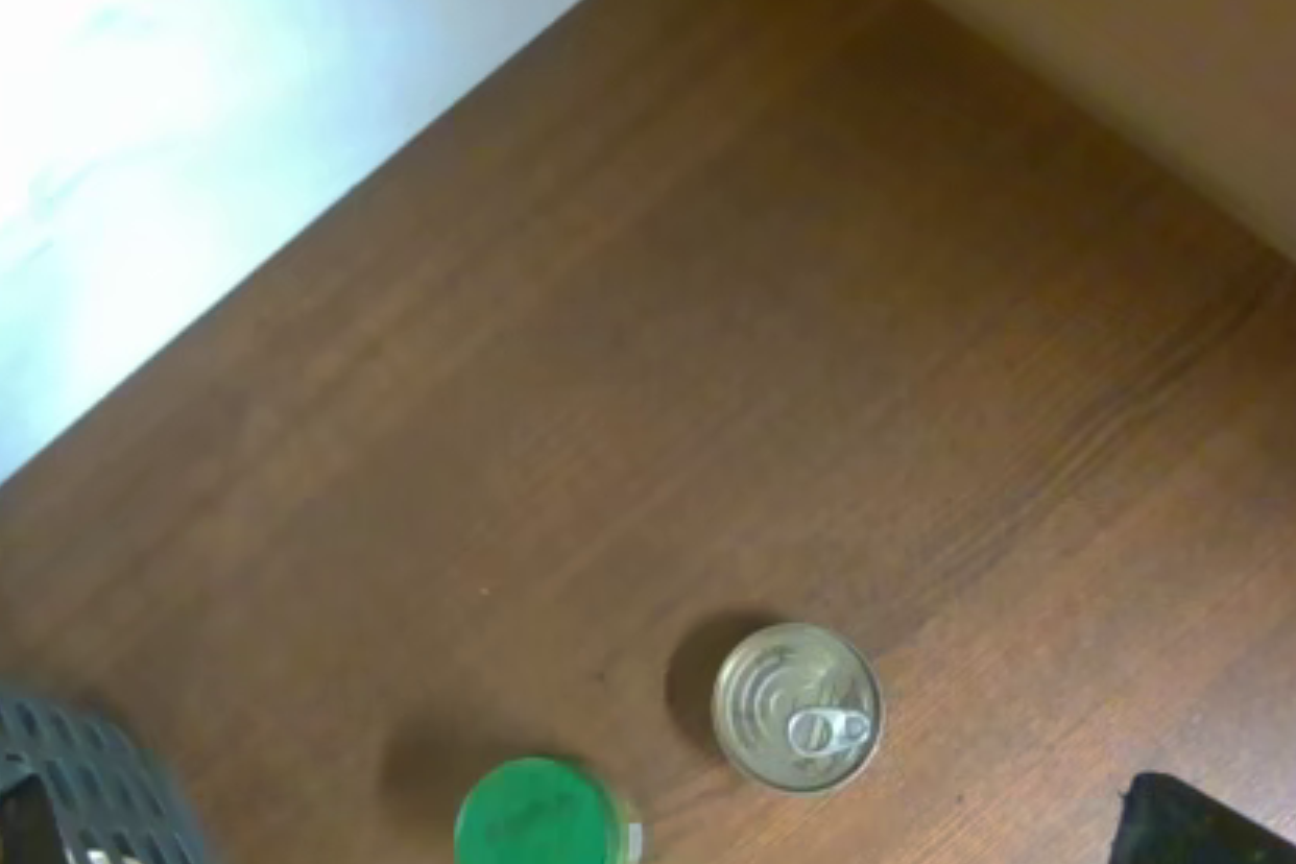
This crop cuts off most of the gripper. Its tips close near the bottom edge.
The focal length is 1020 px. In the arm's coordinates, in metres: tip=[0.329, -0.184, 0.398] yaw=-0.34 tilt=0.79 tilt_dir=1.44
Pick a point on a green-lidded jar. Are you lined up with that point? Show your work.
Green-lidded jar: pixel (540, 843)
Going straight down, the gripper lands at: (773, 817)
Offset right in the picture ~ -0.092 m
Offset up in the picture ~ -0.011 m
Picture right, in the arm's axes = (cos(yaw), sin(yaw)) = (cos(-0.34), sin(-0.34)) = (0.943, -0.333)
Picture up, in the arm's axes = (-sin(yaw), cos(yaw)) = (0.333, 0.943)
Move = offset right * picture right + offset up * picture up = -0.092 * (0.943, -0.333) + (-0.011) * (0.333, 0.943) = (-0.090, 0.020) m
Goal = tip + move = (0.329, -0.184) + (-0.090, 0.020) = (0.239, -0.164) m
Length of the move = sqrt((-0.090)**2 + 0.020**2) = 0.092 m
Lined up (within 0.02 m)? 0.092 >= 0.02, so no
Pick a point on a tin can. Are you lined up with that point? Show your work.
Tin can: pixel (796, 702)
Going straight down, the gripper lands at: (773, 817)
Offset right in the picture ~ 0.013 m
Offset up in the picture ~ 0.049 m
Picture right, in the arm's axes = (cos(yaw), sin(yaw)) = (cos(-0.34), sin(-0.34)) = (0.943, -0.333)
Picture up, in the arm's axes = (-sin(yaw), cos(yaw)) = (0.333, 0.943)
Move = offset right * picture right + offset up * picture up = 0.013 * (0.943, -0.333) + 0.049 * (0.333, 0.943) = (0.029, 0.042) m
Goal = tip + move = (0.329, -0.184) + (0.029, 0.042) = (0.358, -0.142) m
Length of the move = sqrt(0.029**2 + 0.042**2) = 0.051 m
Lined up (within 0.02 m)? 0.051 >= 0.02, so no
